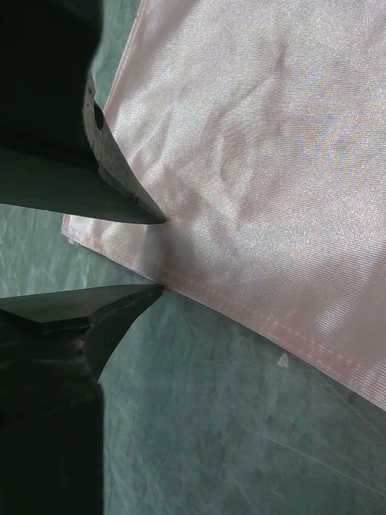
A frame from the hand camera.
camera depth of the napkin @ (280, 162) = 12.0 centimeters
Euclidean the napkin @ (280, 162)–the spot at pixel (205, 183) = 3.5 centimeters
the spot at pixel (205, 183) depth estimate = 14.1 centimeters
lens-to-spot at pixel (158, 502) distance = 14.0 centimeters
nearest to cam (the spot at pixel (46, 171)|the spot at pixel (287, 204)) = the spot at pixel (46, 171)
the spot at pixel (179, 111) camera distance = 15.6 centimeters
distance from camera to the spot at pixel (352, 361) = 9.8 centimeters
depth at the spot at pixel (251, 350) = 12.1 centimeters
